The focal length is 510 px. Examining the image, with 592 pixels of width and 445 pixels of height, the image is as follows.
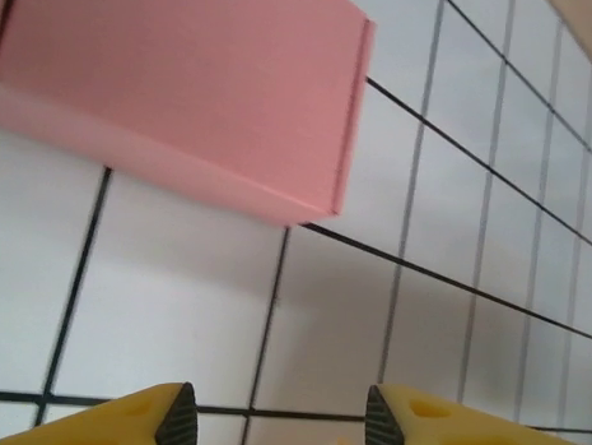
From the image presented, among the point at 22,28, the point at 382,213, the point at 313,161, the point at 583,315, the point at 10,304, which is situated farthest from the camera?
the point at 583,315

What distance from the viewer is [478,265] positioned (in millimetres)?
399

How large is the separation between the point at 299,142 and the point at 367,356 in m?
0.155

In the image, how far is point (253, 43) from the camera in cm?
19.8

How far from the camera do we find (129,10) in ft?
0.538

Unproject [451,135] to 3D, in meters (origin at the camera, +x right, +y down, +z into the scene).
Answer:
(0.114, -0.064, 0.376)

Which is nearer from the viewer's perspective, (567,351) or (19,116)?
(19,116)

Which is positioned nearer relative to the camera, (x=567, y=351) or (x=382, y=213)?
(x=382, y=213)

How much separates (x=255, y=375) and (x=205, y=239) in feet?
0.243

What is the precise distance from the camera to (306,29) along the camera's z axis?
0.217 m

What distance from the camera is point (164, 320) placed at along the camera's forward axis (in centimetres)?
21.7

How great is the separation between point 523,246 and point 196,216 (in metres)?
0.337

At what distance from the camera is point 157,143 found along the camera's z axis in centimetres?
17.1

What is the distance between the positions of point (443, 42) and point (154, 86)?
267 millimetres

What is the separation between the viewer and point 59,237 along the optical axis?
0.187 meters

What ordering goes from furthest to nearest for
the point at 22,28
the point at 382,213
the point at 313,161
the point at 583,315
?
1. the point at 583,315
2. the point at 382,213
3. the point at 313,161
4. the point at 22,28

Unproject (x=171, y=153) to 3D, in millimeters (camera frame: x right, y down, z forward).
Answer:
(-44, -24, 176)

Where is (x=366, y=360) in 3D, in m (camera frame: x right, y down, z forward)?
(0.042, 0.083, 0.307)

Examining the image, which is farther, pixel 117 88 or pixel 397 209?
pixel 397 209

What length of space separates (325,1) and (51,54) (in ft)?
0.413

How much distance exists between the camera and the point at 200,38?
18.2 cm

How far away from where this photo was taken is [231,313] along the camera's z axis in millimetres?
241

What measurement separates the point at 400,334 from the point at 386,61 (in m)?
0.176
